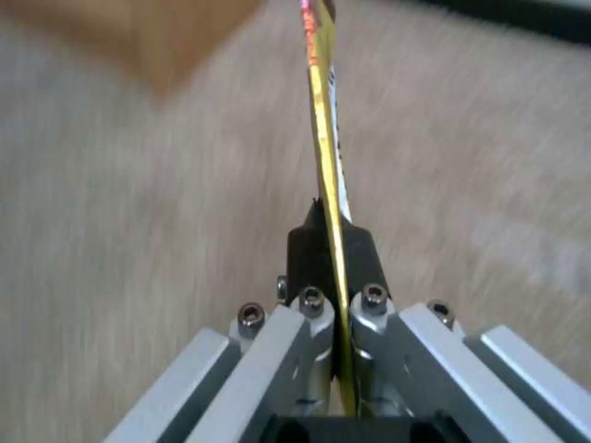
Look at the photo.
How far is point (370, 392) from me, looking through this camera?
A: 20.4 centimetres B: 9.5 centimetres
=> B
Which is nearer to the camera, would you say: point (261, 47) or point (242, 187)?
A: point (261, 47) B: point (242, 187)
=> B
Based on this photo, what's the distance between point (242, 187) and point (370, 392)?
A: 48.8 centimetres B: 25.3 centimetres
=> B
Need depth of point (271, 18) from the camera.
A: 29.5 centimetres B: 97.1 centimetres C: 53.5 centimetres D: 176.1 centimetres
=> C
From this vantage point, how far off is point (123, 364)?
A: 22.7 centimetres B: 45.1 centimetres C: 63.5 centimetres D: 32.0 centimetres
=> A
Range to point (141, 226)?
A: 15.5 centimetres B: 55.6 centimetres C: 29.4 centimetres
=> C
